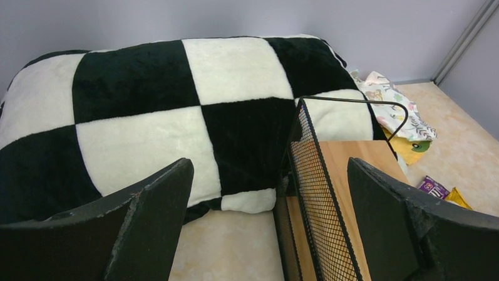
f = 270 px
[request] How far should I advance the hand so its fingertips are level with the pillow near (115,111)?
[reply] About 15.7 centimeters
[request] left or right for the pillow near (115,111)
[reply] Left
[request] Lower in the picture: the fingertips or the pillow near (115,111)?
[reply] The fingertips
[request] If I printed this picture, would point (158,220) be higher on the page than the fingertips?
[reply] No
